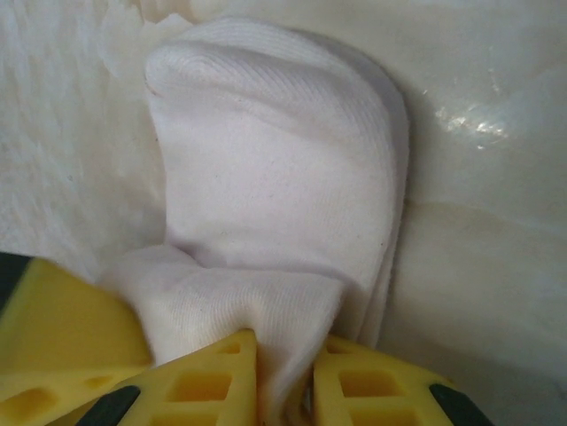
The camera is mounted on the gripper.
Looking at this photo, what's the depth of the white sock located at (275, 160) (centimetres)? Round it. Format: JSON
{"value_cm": 9}
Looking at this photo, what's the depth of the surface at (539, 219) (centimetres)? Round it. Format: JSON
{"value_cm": 6}
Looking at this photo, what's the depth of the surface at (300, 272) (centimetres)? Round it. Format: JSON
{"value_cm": 9}
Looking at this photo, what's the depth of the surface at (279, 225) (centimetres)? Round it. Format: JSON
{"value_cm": 10}
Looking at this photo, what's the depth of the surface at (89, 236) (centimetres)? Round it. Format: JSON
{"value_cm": 19}
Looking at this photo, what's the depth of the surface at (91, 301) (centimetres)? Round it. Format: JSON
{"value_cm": 10}
